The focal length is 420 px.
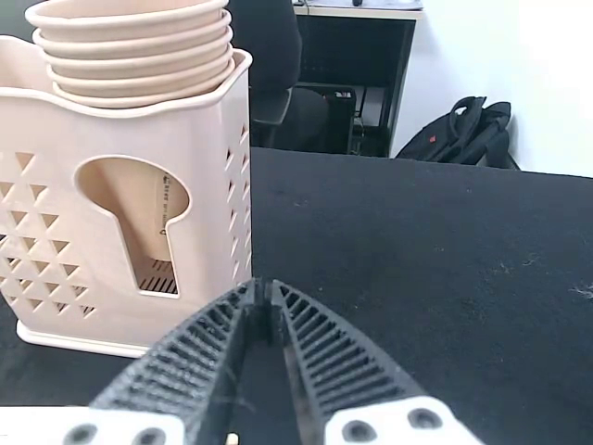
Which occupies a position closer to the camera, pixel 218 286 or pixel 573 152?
pixel 218 286

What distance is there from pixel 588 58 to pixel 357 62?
791mm

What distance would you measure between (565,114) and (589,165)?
7.00 inches

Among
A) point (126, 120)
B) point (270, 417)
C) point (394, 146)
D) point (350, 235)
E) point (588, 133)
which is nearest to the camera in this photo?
point (126, 120)

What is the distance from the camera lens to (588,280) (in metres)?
0.301

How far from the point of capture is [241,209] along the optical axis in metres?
0.220

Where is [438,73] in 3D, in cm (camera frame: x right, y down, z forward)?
(59.5, -58.0, 170.4)

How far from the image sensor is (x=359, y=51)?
5.268 ft

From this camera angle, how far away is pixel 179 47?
0.507 feet

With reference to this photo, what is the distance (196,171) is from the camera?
0.569 feet

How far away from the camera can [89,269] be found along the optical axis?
215mm

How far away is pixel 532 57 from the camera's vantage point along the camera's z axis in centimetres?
129.3

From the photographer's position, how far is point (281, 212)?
1.212 feet

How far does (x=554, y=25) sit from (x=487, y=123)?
336 mm

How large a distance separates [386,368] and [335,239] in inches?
9.72

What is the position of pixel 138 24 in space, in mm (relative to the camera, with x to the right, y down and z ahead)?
(-52, -66, 144)

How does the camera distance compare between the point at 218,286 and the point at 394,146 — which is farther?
the point at 394,146

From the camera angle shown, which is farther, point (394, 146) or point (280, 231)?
point (394, 146)

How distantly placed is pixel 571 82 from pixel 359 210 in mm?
1057

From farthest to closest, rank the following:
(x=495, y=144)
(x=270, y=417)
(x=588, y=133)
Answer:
(x=495, y=144) → (x=588, y=133) → (x=270, y=417)

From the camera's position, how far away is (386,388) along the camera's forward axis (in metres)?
0.086

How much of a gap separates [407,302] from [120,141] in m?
0.202

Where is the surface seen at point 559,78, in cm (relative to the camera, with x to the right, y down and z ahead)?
(73.7, -38.3, 116.0)
